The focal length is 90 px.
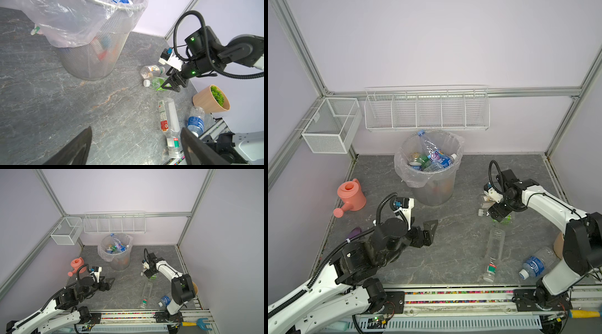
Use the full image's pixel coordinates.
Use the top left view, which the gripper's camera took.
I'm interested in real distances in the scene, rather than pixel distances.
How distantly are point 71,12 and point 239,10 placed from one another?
794 mm

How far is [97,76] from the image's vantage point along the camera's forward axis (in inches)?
14.13

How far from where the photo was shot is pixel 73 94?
325 mm

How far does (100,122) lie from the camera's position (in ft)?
1.042

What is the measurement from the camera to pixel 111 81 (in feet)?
1.355

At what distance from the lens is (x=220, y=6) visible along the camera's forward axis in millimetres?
559

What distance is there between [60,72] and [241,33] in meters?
0.896

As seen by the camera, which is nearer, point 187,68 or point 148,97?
point 187,68

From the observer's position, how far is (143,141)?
34.6cm

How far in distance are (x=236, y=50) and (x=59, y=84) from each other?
1.701ft

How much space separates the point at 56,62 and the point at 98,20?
30.2 centimetres

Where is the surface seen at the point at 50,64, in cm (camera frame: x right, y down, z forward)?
(-30.8, -5.8, 34.3)

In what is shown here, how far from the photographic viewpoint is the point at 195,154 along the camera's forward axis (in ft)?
0.242

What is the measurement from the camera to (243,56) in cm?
21.6

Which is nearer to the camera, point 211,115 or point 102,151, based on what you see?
point 102,151

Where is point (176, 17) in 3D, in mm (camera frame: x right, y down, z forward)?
(346, -479, 751)

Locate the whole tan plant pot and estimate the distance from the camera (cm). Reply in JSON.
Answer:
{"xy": [210, 98], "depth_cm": 46.7}

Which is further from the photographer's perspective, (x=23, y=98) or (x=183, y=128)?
(x=23, y=98)
